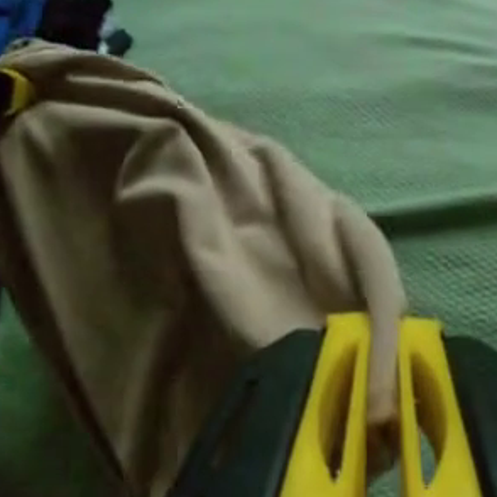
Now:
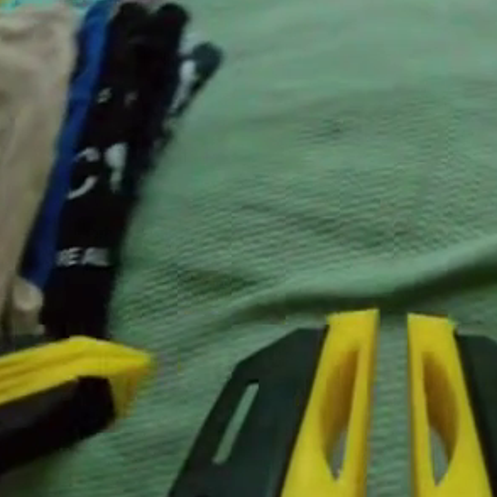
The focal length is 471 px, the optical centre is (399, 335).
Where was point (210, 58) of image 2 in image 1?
[122, 43]
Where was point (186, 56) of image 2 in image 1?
[104, 38]
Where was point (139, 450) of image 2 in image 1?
[17, 358]
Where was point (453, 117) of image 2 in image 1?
[300, 124]
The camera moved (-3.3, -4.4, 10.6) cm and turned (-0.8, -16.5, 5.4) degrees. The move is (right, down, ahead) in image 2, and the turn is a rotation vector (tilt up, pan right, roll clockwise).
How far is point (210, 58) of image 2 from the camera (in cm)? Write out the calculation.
Same point in image 1: (122, 43)
Lens distortion: too large to triangulate
Depth by eye ≈ 45.2 cm
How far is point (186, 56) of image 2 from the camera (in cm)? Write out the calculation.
Same point in image 1: (104, 38)
Lens distortion: too large to triangulate
Depth by eye ≈ 42.5 cm
